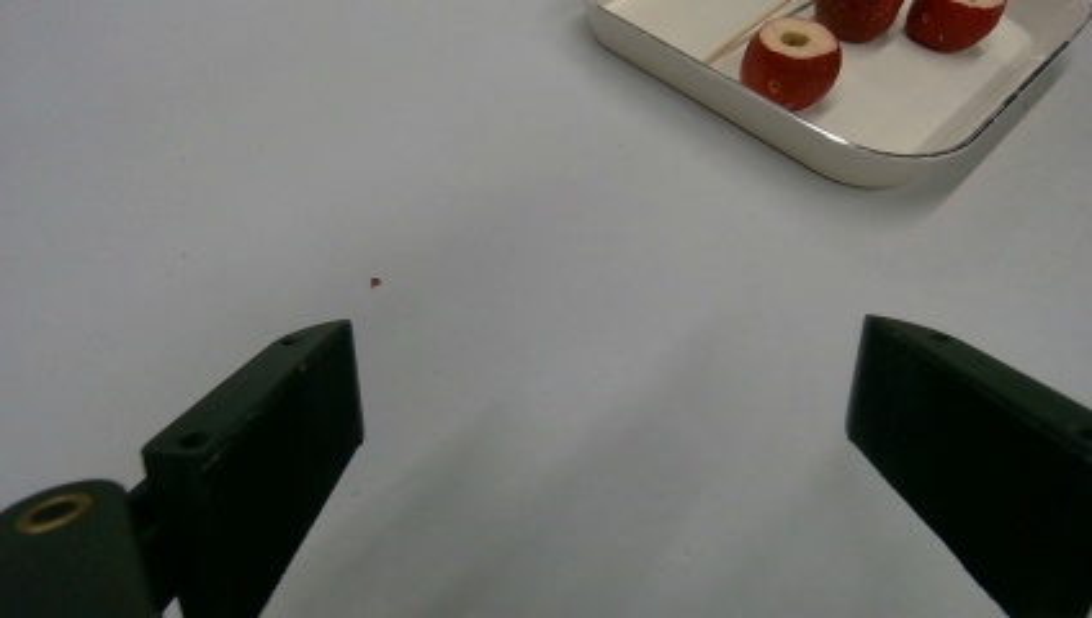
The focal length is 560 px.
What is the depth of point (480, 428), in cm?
13.1
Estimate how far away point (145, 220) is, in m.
0.167
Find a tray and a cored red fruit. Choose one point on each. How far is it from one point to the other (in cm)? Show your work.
Tray: pixel (915, 101), depth ~ 19.7 cm
Cored red fruit: pixel (789, 68), depth ~ 17.6 cm
Gap in the image plane ~ 5.4 cm
Depth gap = 19.7 - 17.6 = 2.1 cm
Total distance = sqrt(gap in the image plane**2 + depth gap**2) = sqrt(5.4**2 + 2.1**2) = 5.8 cm
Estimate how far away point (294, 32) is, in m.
0.222
